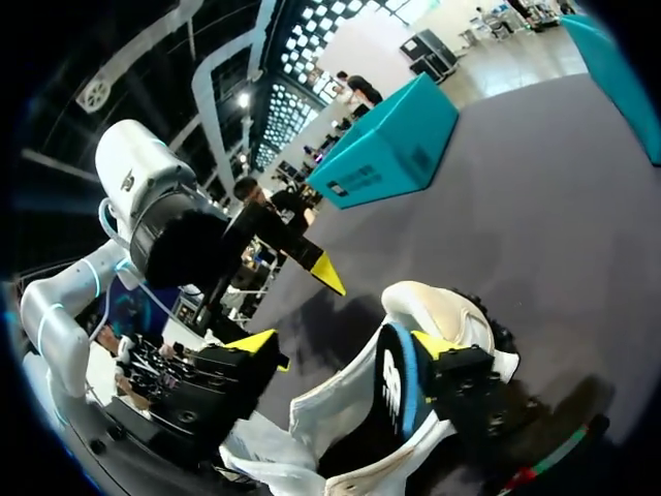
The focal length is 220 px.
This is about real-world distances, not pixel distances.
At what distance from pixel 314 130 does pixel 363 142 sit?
7.196 metres

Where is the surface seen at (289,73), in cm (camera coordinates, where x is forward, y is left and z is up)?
(503.8, 177.6, 579.0)

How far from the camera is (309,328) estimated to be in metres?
0.407

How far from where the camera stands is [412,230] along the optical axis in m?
0.333

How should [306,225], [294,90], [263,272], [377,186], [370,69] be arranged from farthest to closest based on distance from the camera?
[294,90]
[370,69]
[263,272]
[306,225]
[377,186]

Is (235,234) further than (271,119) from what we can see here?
No

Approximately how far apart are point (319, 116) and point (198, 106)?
3.893m

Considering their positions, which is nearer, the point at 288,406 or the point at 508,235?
the point at 508,235

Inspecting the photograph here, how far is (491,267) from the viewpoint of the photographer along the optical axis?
0.619ft

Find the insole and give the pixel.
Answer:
[396,388]

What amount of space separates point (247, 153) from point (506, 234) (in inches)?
331.96

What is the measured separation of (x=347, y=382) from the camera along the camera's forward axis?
13.8 cm

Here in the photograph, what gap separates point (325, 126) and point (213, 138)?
3.882 m

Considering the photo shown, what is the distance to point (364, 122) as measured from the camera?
641 mm

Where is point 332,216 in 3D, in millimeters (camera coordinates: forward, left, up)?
(713, 43, 125)

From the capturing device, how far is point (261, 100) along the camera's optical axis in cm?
579.1

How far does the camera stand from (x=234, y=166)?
6.714 metres

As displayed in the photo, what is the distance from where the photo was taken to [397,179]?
389 millimetres
